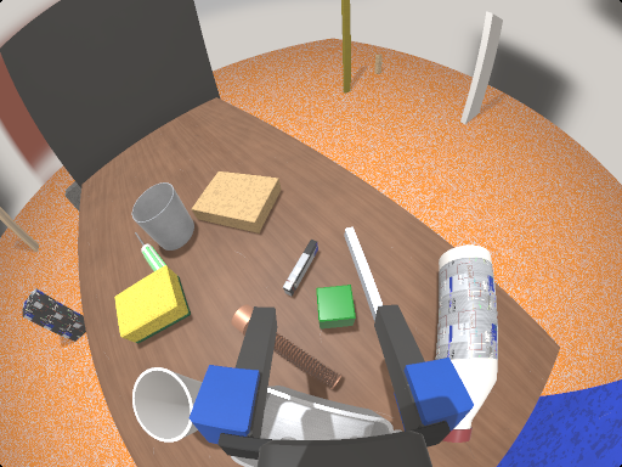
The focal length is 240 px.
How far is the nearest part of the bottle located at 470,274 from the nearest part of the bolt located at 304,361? 9 centimeters
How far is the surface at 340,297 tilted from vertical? 90 deg
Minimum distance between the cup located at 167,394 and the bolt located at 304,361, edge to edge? 7 centimeters
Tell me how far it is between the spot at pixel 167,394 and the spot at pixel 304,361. 15 centimeters
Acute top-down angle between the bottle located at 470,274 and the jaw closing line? 76 deg
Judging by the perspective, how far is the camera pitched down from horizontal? 55 deg
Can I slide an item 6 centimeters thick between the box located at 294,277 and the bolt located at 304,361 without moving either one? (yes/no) no
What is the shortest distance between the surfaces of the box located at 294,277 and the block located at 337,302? 3 centimeters
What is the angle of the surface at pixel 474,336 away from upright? 71 deg
